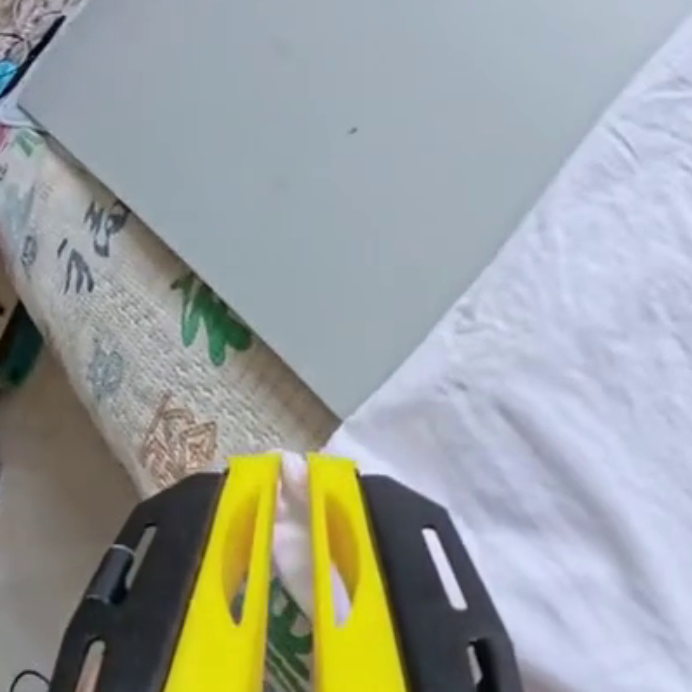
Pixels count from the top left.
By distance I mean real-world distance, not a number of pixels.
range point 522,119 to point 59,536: 145.4 cm
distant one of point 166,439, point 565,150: point 166,439
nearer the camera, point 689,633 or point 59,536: point 689,633
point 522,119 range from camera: 28.7 cm
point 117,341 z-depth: 44.2 cm
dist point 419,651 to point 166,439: 34.3 cm
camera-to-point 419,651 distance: 6.7 cm
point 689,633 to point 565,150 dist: 25.4 cm
